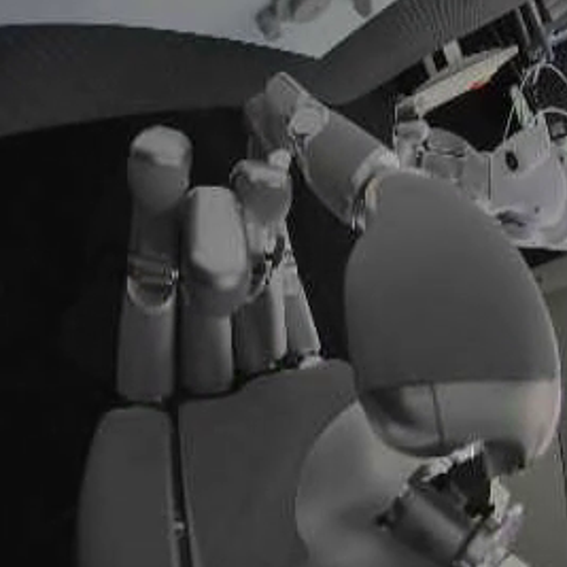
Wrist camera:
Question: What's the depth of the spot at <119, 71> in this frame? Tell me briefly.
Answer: The spot at <119, 71> appears at a camera distance of 7.5 inches.

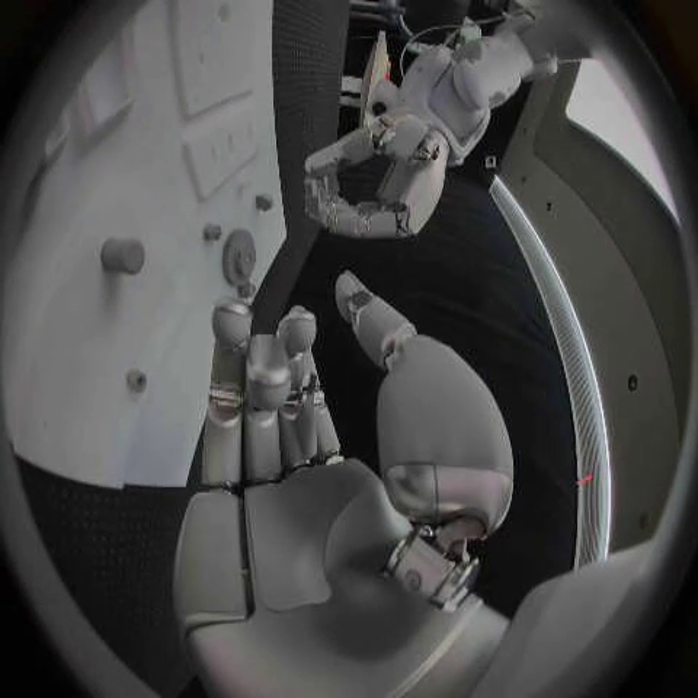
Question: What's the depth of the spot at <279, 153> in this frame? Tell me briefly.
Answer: The spot at <279, 153> appears at a camera distance of 9.8 inches.

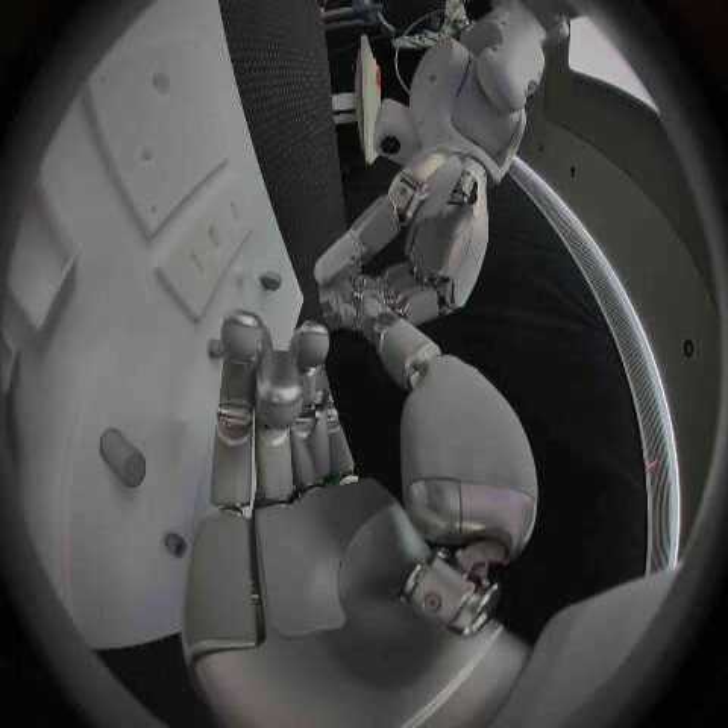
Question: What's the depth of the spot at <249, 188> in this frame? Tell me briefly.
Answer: The spot at <249, 188> appears at a camera distance of 6.8 inches.

